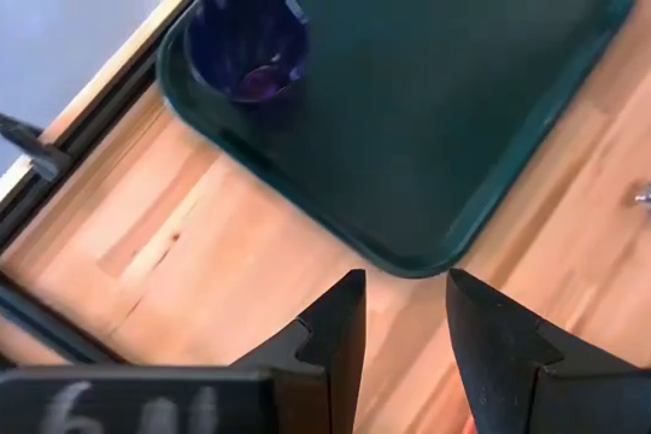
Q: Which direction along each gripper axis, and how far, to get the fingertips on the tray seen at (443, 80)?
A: 61 mm to the right, 54 mm up and 345 mm forward.
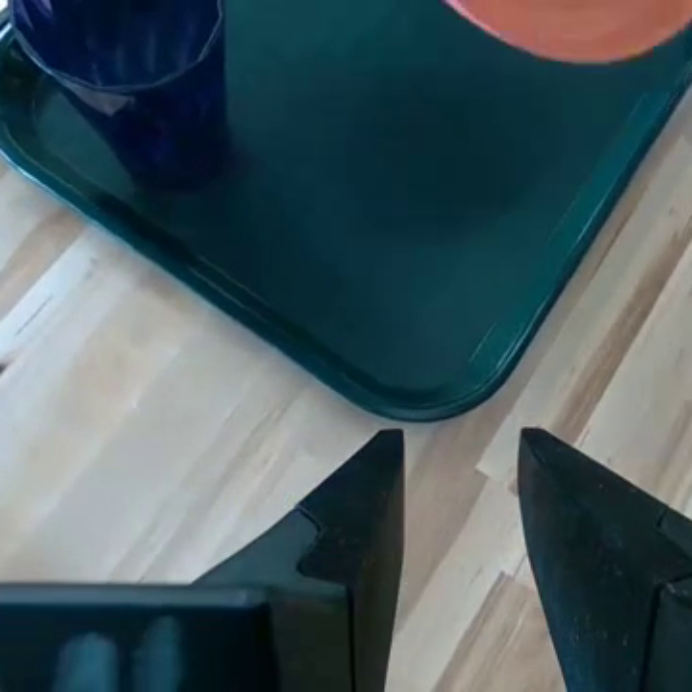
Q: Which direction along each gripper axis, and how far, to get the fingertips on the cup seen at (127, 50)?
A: 167 mm to the left, 95 mm up and 278 mm forward.
